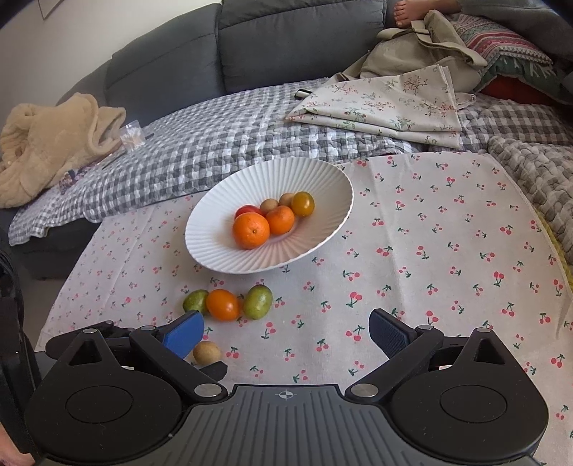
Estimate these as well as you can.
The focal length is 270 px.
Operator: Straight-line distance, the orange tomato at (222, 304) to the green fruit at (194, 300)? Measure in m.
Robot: 0.035 m
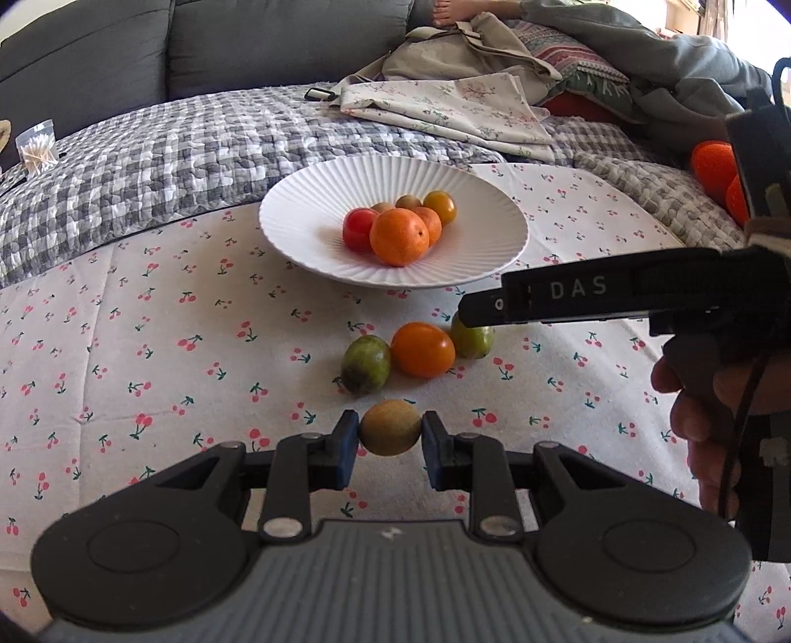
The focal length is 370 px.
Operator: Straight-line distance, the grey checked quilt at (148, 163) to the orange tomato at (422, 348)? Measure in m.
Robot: 0.357 m
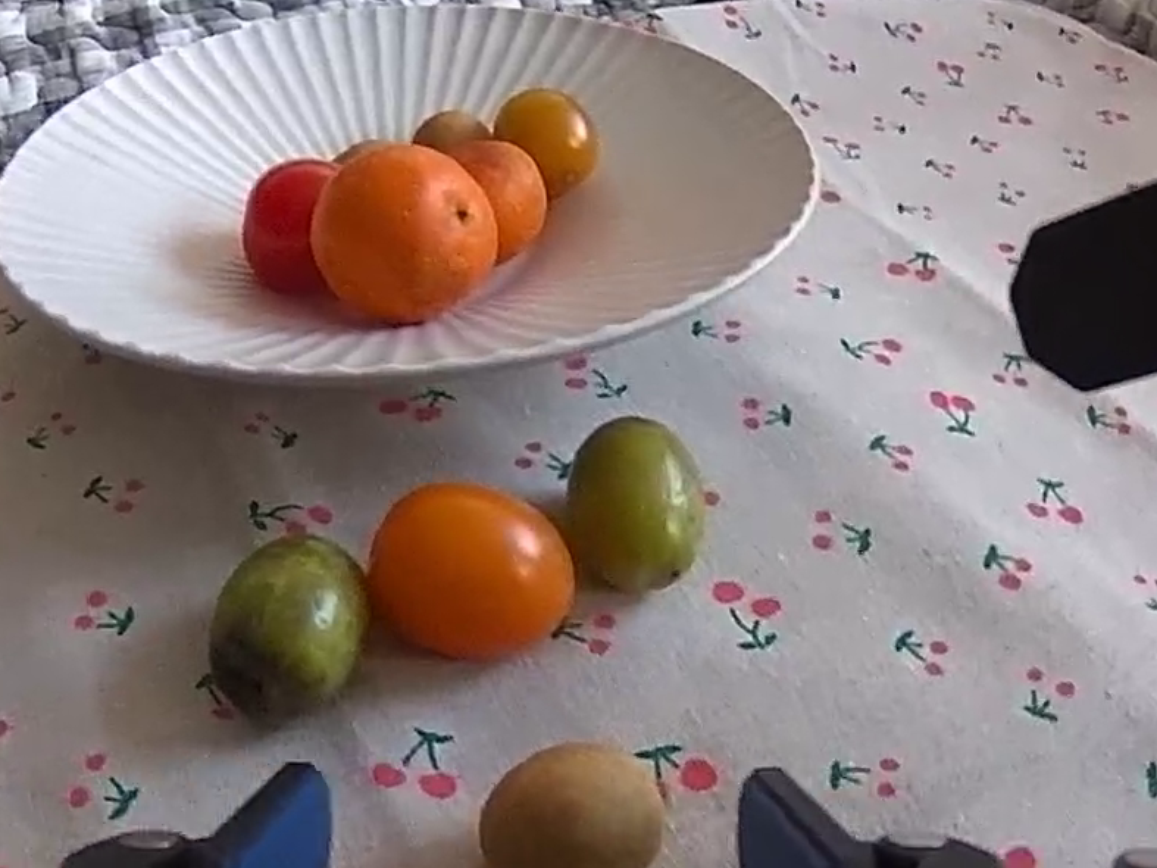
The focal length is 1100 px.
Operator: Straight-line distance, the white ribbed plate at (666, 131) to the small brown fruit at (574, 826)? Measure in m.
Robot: 0.220 m
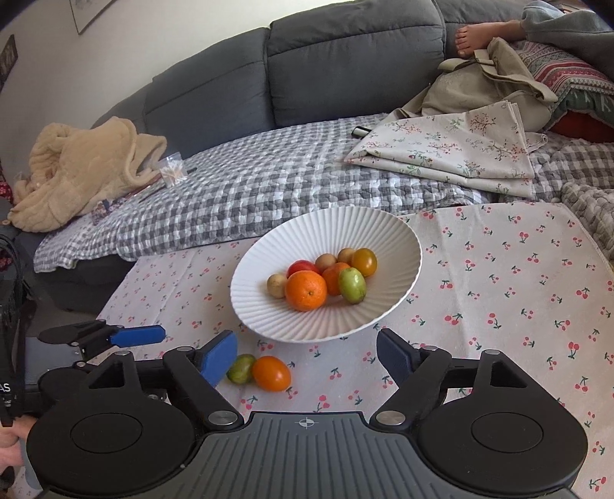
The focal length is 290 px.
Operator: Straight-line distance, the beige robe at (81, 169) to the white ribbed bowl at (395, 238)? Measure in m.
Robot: 1.250 m
